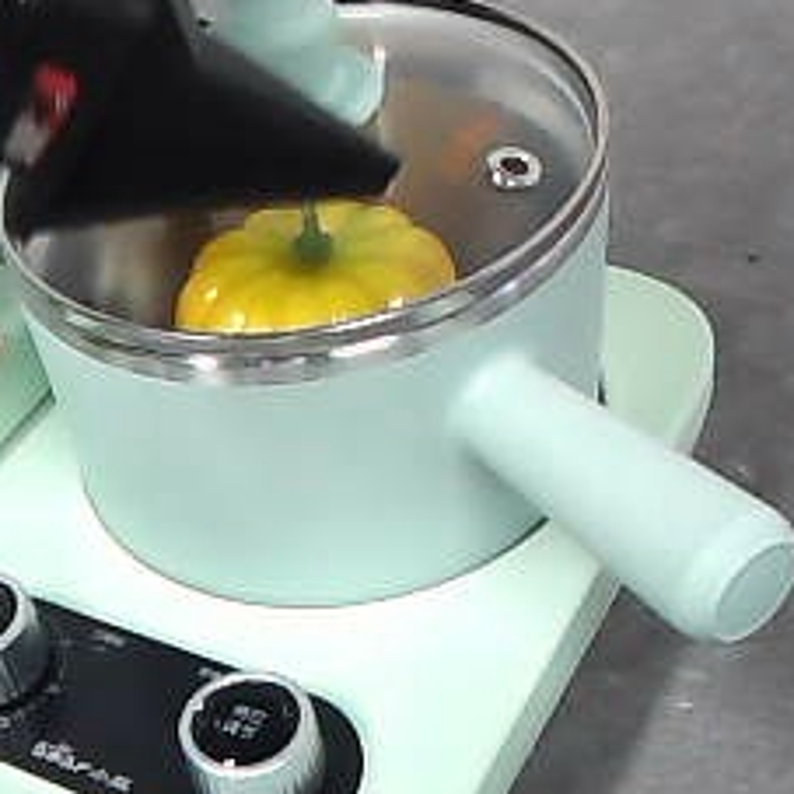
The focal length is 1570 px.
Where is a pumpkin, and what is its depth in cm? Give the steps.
Location: (337, 260)
Edges: (188, 282), (441, 246)
Apparent size = √((441 - 188)² + (282 - 246)²) = 256 px
Actual size ≈ 7.3 cm
Distance = focal length · actual size / apparent size = 1570 · 7.3 / 256 = 44.8 cm
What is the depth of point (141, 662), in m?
0.416
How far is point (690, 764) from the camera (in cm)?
43.0
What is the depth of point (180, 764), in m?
0.391
